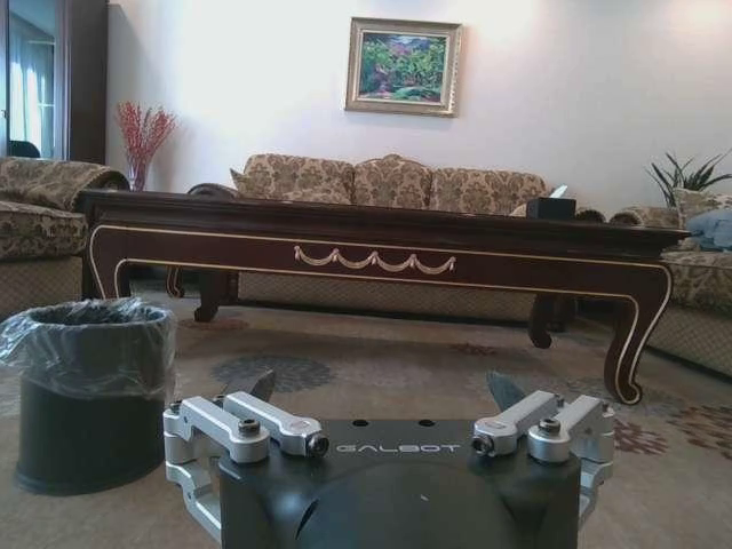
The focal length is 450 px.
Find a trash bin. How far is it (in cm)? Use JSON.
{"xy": [93, 360], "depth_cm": 66.9}
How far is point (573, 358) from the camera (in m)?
1.793
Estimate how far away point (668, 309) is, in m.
1.829
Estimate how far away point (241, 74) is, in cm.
326.7
